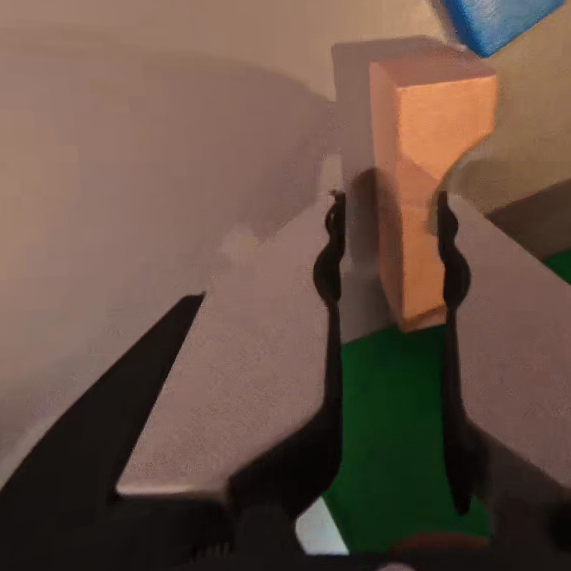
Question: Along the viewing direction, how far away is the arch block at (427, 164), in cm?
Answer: approx. 13.8 cm

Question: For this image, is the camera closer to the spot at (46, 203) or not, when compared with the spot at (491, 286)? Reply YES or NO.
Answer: NO

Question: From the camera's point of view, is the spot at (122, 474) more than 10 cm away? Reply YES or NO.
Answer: NO

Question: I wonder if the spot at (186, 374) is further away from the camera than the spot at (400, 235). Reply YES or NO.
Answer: NO

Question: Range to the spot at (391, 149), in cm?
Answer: approx. 14.2 cm

